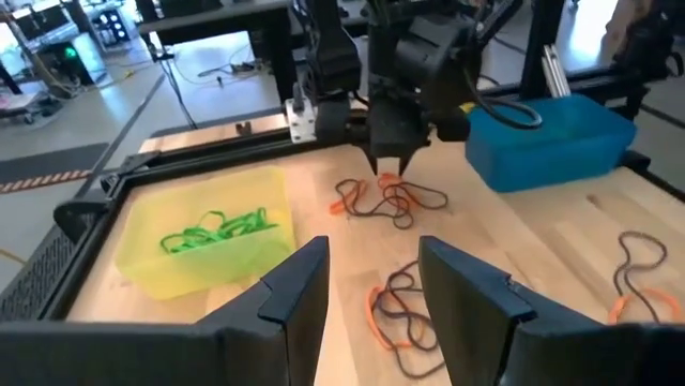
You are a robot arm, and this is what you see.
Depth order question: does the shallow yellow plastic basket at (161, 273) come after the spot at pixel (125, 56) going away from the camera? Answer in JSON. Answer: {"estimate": false}
